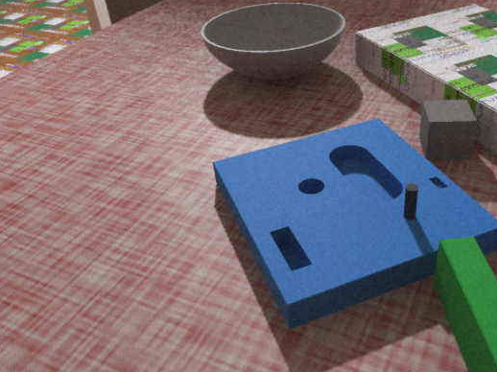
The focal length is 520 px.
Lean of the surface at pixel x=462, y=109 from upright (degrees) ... 90°
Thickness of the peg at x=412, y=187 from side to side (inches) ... 0.3in
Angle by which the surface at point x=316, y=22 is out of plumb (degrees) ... 32°
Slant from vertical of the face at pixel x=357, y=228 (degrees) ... 90°
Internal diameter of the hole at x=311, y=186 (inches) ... 0.7in
